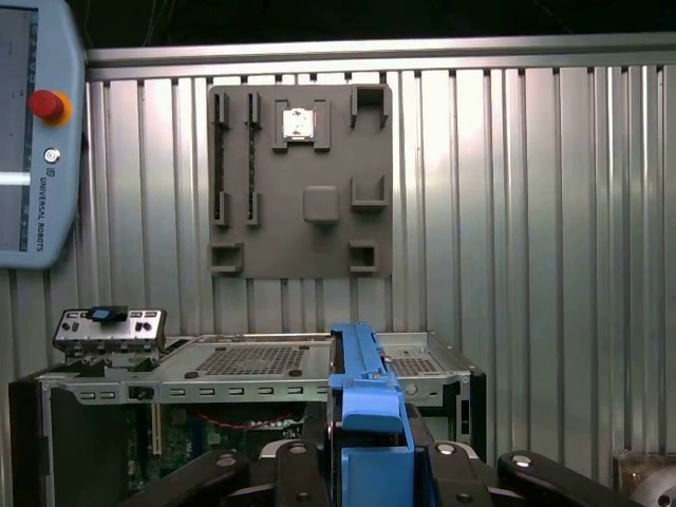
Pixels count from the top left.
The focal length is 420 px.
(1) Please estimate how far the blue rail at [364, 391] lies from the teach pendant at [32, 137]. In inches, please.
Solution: 19.5 in.
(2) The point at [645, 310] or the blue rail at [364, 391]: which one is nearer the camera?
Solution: The blue rail at [364, 391].
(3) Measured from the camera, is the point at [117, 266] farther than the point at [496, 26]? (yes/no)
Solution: No.
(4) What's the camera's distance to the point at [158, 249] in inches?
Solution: 19.1 in.
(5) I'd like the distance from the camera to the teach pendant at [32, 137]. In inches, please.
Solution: 17.6 in.
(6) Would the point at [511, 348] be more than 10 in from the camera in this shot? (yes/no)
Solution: Yes.
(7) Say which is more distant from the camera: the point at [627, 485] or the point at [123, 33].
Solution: The point at [123, 33].
